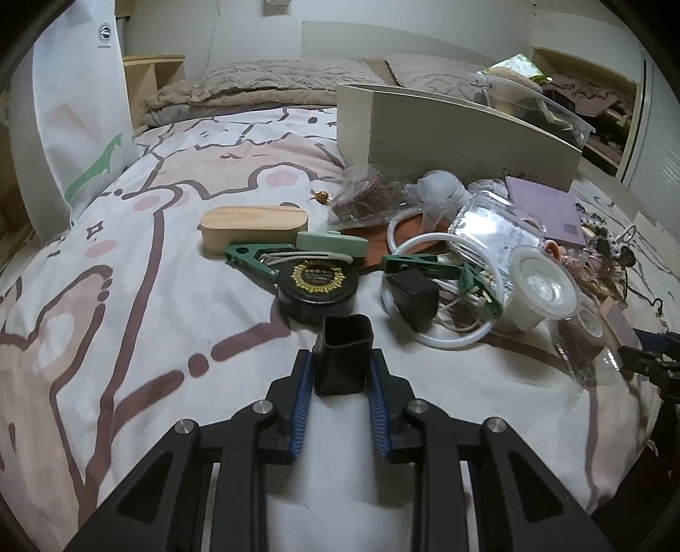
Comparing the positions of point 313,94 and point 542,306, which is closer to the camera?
point 542,306

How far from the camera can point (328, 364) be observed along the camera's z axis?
0.342 feet

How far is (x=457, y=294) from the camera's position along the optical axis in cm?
15.1

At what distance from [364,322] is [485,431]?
7.3cm

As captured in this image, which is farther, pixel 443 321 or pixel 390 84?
pixel 390 84

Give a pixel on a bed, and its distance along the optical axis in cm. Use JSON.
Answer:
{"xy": [127, 263], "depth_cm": 16.8}

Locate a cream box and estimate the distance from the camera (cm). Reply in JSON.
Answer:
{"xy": [459, 136], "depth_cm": 19.7}

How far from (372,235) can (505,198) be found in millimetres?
138

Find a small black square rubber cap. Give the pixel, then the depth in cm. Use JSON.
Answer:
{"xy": [342, 359], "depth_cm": 10.4}

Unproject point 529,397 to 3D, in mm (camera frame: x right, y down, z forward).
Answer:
(111, 61, 111)

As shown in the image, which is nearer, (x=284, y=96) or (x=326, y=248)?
(x=326, y=248)

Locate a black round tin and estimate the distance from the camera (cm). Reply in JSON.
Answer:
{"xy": [316, 286], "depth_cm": 14.8}

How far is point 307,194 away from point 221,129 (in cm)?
41.7

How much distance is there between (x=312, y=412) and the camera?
0.111m

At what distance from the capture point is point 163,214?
228mm

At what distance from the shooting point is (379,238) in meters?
0.202

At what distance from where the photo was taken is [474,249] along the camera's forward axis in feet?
0.547

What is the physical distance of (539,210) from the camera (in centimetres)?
19.1

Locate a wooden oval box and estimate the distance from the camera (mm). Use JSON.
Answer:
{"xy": [251, 226], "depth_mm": 178}

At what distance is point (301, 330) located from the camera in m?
0.146

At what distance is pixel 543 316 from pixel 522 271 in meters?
0.030

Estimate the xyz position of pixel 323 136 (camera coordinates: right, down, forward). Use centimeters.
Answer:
(-2.8, -30.8, 45.2)
